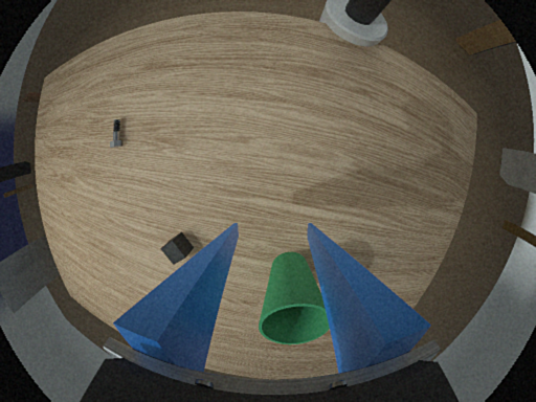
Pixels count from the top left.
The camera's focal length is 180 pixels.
**To aim straight at the cup, how far up or down in the tool frame should the gripper travel?**
5.6 cm down

**Along the approach vector, what's the offset from the TCP to the bolt?**
6.0 cm

**If the hand keeps moving straight where it points, how far until the fingertips are level with the surface at 331,187?**
7.0 cm

**how much distance between gripper fingers and the surface at 414,144**
22.4 cm

**How far in the gripper's pointing direction does the cube lie beyond the fingertips?**
4.3 cm

